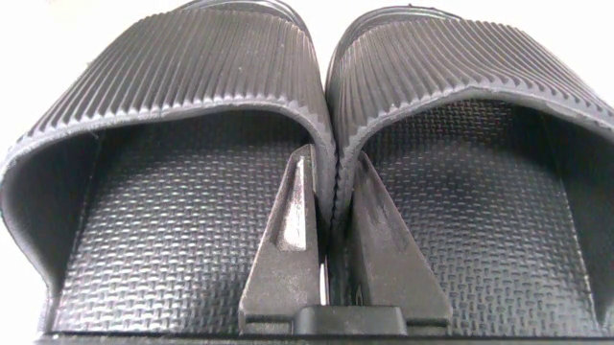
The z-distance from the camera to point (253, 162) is 13.4 centimetres.
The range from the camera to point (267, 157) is 13.4 centimetres.
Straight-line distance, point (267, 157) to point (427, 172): 7.0 centimetres.
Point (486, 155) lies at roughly 14.4 centimetres from the camera.
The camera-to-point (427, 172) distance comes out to 13.6 centimetres.
